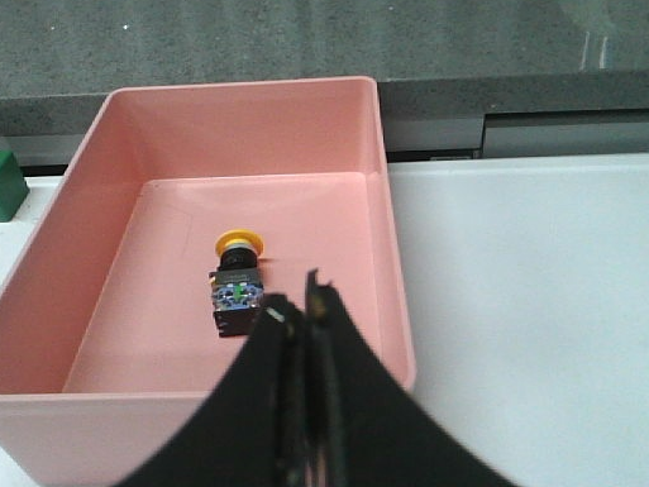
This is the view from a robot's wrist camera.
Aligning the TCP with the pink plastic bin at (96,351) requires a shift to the left.
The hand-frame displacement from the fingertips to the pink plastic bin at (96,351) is 144 mm left, 208 mm down and 275 mm forward.
